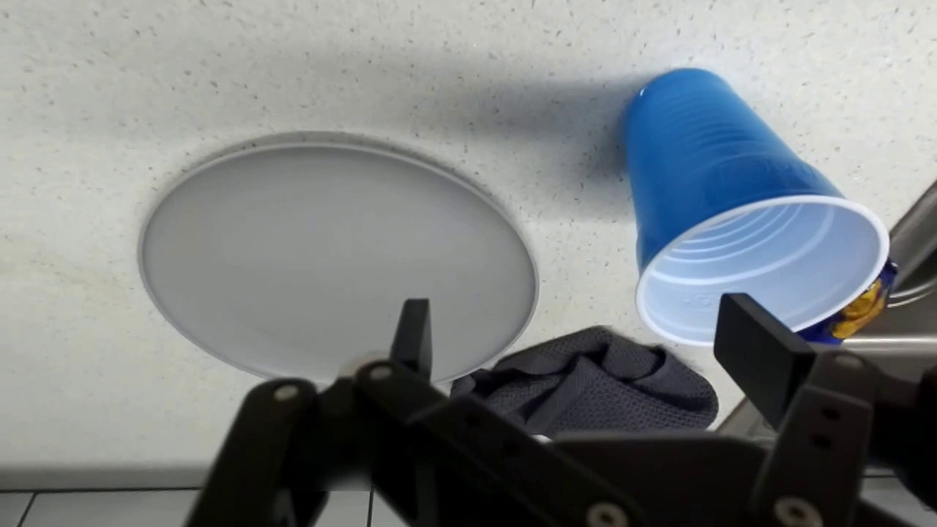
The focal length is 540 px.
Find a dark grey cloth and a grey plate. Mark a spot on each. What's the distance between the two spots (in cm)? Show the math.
Dark grey cloth: at (590, 381), depth ≈ 43.5 cm
Grey plate: at (307, 233), depth ≈ 34.2 cm
Gap across the image ≈ 23.1 cm
Depth gap = 43.5 − 34.2 = 9.3 cm
Distance = √(gap across the image² + depth gap²) = √(23.1² + 9.3²) = 24.9 cm
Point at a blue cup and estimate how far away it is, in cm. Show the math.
Position in the image: (752, 229)
Opposite edges: (625, 149), (819, 321)
Span in the image = √((819 − 625)² + (321 − 149)²) = 259 px
True span ≈ 11.6 cm
Depth = focal length × true span / span in the image = 540 × 11.6 / 259 = 24.2 cm
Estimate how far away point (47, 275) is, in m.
0.381
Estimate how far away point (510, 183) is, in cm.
31.8
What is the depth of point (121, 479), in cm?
65.2
